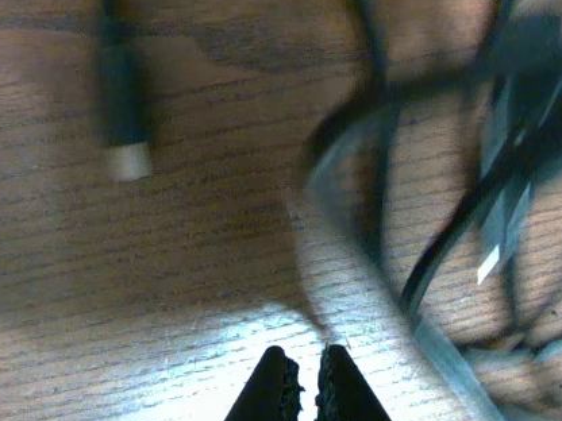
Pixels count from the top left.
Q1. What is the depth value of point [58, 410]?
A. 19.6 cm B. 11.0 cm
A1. B.

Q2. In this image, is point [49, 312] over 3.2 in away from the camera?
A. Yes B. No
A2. A.

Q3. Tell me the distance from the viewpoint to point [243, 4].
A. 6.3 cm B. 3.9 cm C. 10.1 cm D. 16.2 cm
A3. C.

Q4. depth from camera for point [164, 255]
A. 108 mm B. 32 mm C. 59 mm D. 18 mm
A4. A.

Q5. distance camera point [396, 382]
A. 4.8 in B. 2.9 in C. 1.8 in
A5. A.

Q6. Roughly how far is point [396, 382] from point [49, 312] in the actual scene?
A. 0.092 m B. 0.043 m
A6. A.

